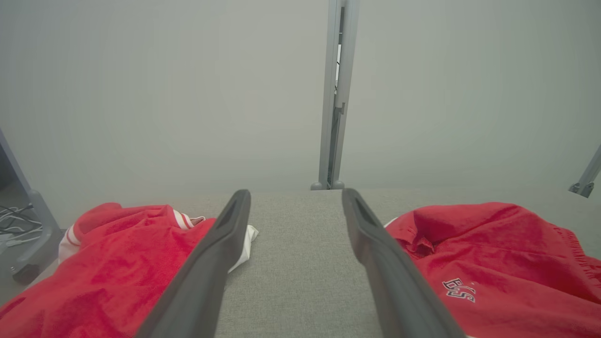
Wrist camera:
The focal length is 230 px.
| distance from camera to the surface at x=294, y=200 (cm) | 45.3 |
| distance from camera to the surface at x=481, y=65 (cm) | 65.4 |
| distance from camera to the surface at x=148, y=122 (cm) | 65.9 |
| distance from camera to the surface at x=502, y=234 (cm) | 27.6 |
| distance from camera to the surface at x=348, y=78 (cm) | 65.7 |
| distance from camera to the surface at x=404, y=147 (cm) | 76.3 |
